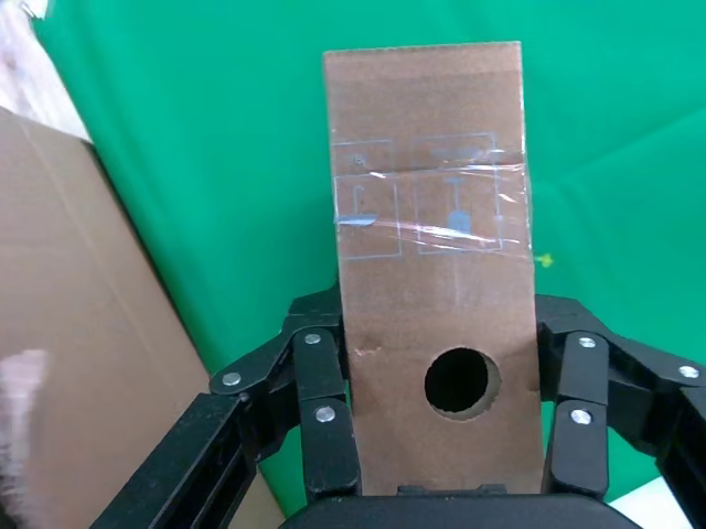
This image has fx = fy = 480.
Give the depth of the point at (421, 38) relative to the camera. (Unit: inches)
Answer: Roughly 16.5in.
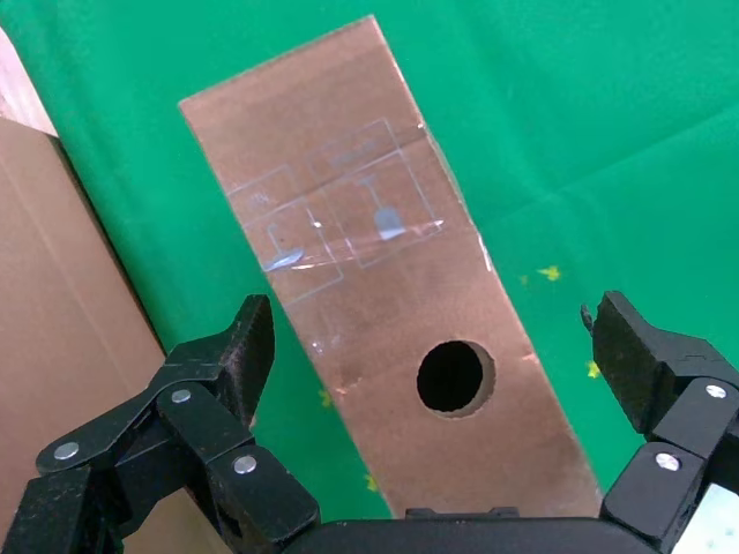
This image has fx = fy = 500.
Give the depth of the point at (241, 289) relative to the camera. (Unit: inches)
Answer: Roughly 18.7in.
